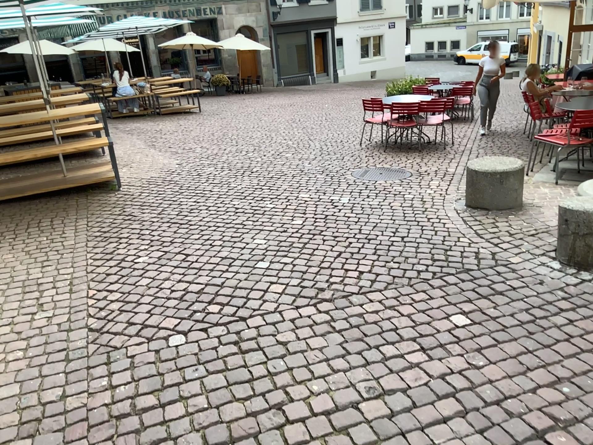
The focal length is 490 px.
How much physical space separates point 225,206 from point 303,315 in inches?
93.3

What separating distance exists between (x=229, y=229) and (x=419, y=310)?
6.57 feet

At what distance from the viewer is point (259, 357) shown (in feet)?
8.06

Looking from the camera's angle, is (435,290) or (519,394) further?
(435,290)

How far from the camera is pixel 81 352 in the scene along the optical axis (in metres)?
2.59

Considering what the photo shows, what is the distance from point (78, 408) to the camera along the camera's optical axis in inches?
86.3

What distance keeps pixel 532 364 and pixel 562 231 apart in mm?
1304

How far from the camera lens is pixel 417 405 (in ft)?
6.72

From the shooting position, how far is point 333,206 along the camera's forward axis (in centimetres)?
484

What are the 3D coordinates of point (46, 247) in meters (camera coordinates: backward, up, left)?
(-4.12, -0.21, 2.05)

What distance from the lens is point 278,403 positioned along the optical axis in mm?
2121

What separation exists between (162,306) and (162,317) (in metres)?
0.15

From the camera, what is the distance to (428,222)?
14.0 feet

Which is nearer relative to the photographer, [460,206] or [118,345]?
[118,345]

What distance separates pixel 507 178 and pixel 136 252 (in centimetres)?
325

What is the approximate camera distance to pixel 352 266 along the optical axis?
135 inches

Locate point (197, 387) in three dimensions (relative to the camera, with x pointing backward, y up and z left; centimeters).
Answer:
(-226, -76, 43)

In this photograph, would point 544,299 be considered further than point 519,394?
Yes

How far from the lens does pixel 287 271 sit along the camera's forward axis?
340cm

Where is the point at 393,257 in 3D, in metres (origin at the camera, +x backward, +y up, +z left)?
(-3.57, -0.25, -0.74)

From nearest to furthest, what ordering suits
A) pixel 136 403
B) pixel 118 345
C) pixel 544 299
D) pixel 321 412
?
pixel 321 412 → pixel 136 403 → pixel 118 345 → pixel 544 299

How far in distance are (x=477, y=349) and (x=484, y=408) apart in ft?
1.42

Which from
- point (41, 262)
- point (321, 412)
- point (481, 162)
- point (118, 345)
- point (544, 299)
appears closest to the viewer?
point (321, 412)
